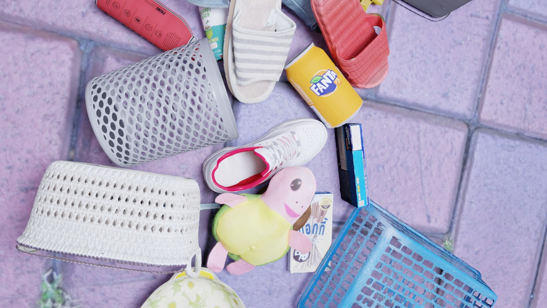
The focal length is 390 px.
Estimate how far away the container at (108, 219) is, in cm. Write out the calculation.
Opposite edges: (16, 239), (201, 265)
Physical size across the view ≈ 27.8 cm
Size in the image = √((201 - 16)² + (265 - 239)²) = 187 px
Depth = focal length · physical size / size in the image = 390 · 27.8 / 187 = 58.0 cm
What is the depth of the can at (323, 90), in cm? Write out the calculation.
Opposite edges: (297, 54), (350, 120)
Physical size across the view ≈ 14.9 cm
Size in the image = √((350 - 297)² + (120 - 54)²) = 85 px
Depth = focal length · physical size / size in the image = 390 · 14.9 / 85 = 68.4 cm
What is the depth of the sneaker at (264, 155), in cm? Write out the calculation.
Opposite edges: (205, 181), (326, 128)
Physical size across the view ≈ 22.7 cm
Size in the image = √((326 - 205)² + (181 - 128)²) = 132 px
Depth = focal length · physical size / size in the image = 390 · 22.7 / 132 = 67.1 cm
